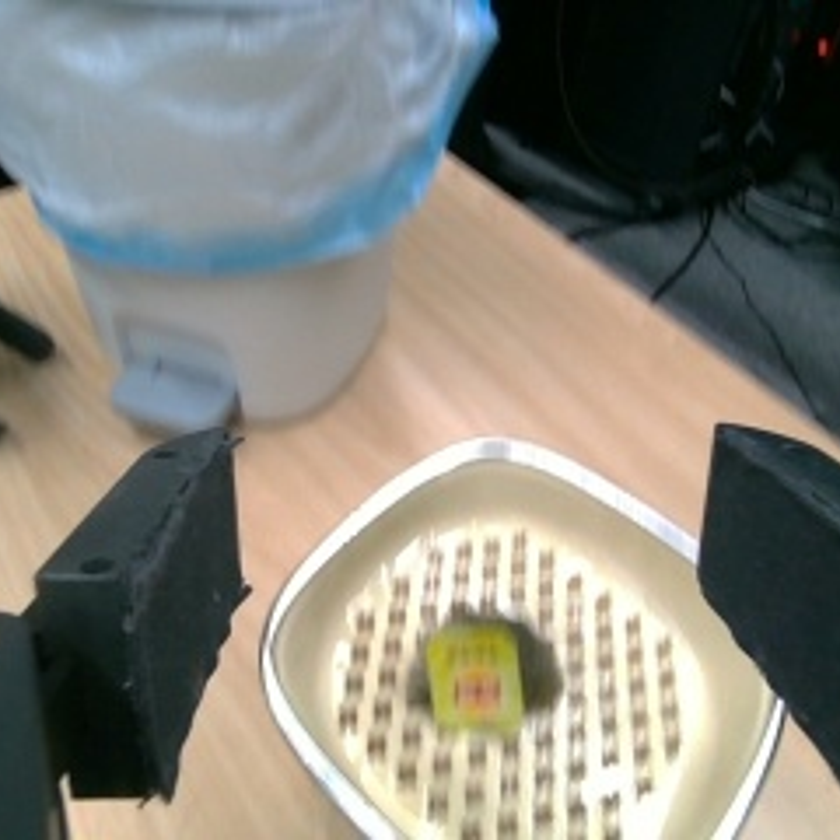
Q1. will need to grip the yellow tea-bag tag at pixel (470, 649), how wide is it
(Unit: inches)
A1. 1.2

Q2. Please report the distance between the lens and the yellow tea-bag tag at pixel (470, 649). (Unit: inches)
A2. 9.8

